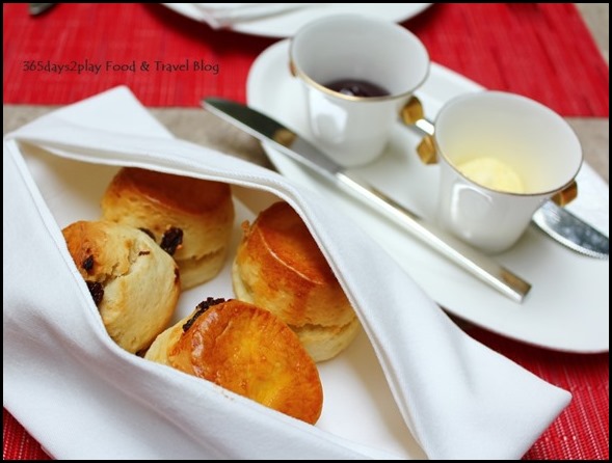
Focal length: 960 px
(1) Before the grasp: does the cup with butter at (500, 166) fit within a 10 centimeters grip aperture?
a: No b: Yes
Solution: b
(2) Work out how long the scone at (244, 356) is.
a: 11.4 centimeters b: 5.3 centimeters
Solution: b
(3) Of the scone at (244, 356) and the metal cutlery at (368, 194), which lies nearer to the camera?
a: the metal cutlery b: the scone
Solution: b
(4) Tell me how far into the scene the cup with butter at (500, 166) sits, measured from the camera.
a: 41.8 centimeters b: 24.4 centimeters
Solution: a
